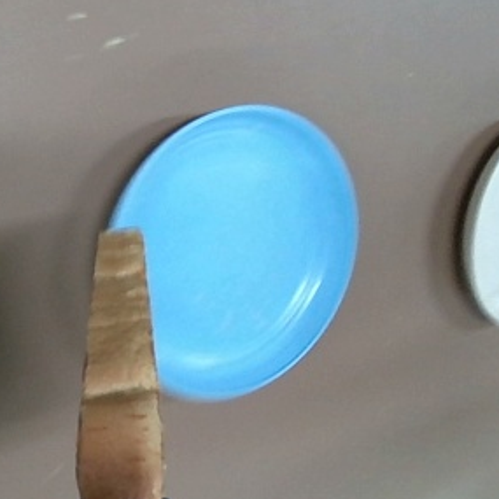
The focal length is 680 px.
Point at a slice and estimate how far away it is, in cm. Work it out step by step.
Position in the image: (121, 398)
Edges: (83, 382), (156, 382)
Size in pixels = 156 − 83 = 73 px
Actual size ≈ 1.7 cm
Distance from the camera = focal length × actual size / size in pixels = 680 × 1.7 / 73 = 15.8 cm
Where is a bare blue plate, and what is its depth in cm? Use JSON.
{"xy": [247, 258], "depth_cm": 47.3}
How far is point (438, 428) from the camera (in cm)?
65.1
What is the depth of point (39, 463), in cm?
44.3
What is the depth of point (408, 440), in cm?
63.4
